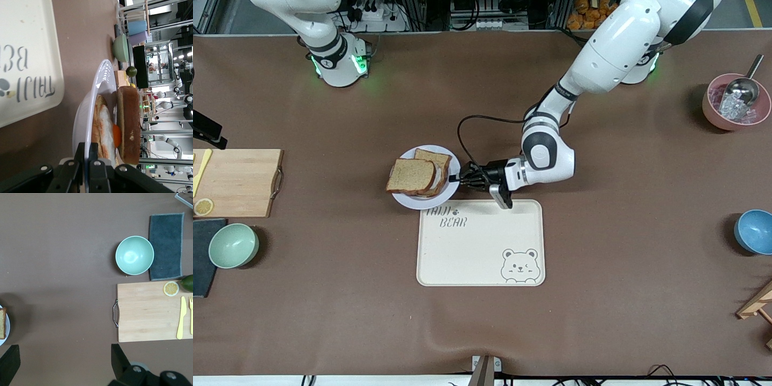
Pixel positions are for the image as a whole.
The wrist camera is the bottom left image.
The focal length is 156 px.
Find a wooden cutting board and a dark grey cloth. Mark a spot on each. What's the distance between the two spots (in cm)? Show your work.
Wooden cutting board: at (147, 311), depth ≈ 60.6 cm
Dark grey cloth: at (165, 245), depth ≈ 57.8 cm
Difference across the image ≈ 25.8 cm
Depth difference = 60.6 − 57.8 = 2.8 cm
Distance = √(difference across the image² + depth difference²) = √(25.8² + 2.8²) = 26.0 cm
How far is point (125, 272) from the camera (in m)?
0.546
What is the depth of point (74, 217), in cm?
57.1
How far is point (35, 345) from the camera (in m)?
0.643
